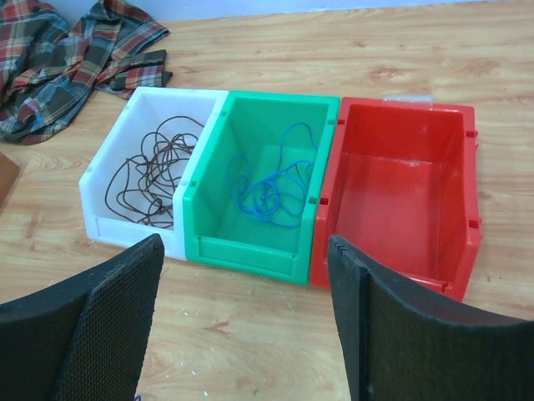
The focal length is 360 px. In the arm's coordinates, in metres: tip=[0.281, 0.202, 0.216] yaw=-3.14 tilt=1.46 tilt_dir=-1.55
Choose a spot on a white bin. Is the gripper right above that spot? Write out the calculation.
White bin: at (156, 104)
Going straight down, the gripper lands at: (300, 348)
Offset right in the picture: about -0.147 m
Offset up in the picture: about 0.262 m
Picture right, in the arm's axes = (cos(yaw), sin(yaw)) = (cos(-3.14), sin(-3.14)) = (-1.000, -0.002)
Picture up, in the arm's axes = (-sin(yaw), cos(yaw)) = (0.002, -1.000)
Move = offset right * picture right + offset up * picture up = -0.147 * (-1.000, -0.002) + 0.262 * (0.002, -1.000) = (0.148, -0.262) m
Target = tip + move = (0.281, 0.202) + (0.148, -0.262) = (0.429, -0.060) m
Distance to move = sqrt(0.148^2 + (-0.262)^2) = 0.301 m
Lined up (within 0.02 m)? 0.301 >= 0.02, so no
